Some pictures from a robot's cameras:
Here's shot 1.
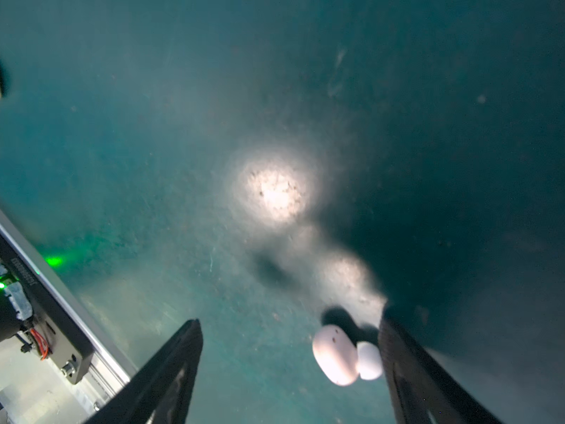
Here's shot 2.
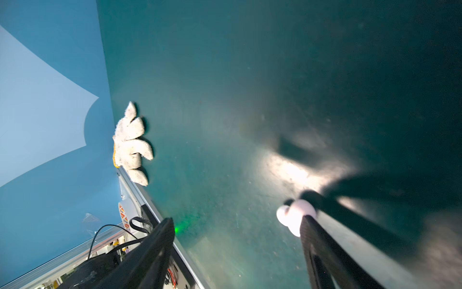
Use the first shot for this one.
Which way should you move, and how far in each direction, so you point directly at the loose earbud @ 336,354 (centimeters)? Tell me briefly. I'd say 2 cm to the right and 1 cm down.
